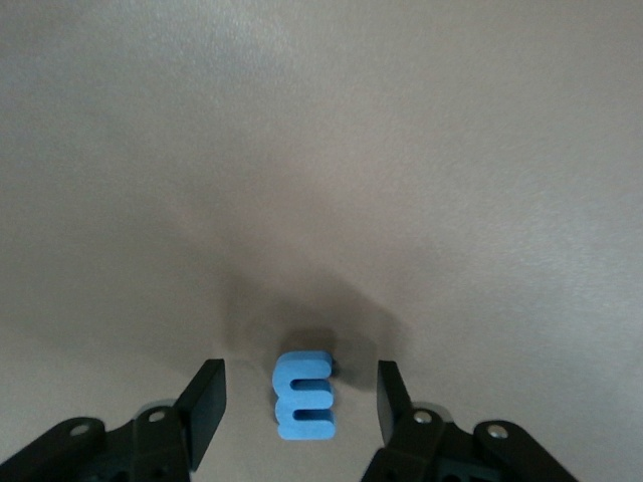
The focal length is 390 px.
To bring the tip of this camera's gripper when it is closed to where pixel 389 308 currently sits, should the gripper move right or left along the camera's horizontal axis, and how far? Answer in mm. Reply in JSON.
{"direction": "right", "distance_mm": 36}

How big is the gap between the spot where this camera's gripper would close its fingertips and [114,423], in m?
0.086

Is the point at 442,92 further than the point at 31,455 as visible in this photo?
Yes

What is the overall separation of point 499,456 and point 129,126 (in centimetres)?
15.9

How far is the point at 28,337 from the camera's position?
0.165 meters

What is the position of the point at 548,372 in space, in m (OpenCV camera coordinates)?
(0.091, 0.052, 0.157)

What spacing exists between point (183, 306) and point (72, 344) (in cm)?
5.3

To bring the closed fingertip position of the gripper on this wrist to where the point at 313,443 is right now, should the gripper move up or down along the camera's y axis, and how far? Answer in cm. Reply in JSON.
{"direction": "down", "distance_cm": 2.4}

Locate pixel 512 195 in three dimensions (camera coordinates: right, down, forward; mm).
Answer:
(70, -18, 143)

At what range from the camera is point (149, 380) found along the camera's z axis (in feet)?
0.547

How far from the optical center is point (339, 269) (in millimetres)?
152

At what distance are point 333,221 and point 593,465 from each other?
0.500 feet

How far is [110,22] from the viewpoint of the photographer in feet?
0.452

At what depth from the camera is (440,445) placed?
10.3cm

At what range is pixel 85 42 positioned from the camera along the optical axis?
14.0 centimetres

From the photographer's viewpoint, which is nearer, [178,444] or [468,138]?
[178,444]

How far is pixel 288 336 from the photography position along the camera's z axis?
15.9cm

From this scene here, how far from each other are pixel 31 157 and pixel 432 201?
155mm

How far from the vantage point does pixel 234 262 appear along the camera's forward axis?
15.4cm

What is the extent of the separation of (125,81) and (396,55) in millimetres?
99

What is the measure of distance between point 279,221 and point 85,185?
77 mm

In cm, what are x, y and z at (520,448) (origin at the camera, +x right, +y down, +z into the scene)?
(5.0, 5.2, 9.8)

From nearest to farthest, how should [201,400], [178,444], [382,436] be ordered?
1. [178,444]
2. [201,400]
3. [382,436]

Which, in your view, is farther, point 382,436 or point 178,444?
point 382,436

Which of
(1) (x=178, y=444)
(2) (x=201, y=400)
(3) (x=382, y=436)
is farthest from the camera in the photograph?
(3) (x=382, y=436)

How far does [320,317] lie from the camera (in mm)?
157

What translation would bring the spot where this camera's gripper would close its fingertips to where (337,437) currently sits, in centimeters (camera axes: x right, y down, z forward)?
(1.6, 2.1, 0.4)
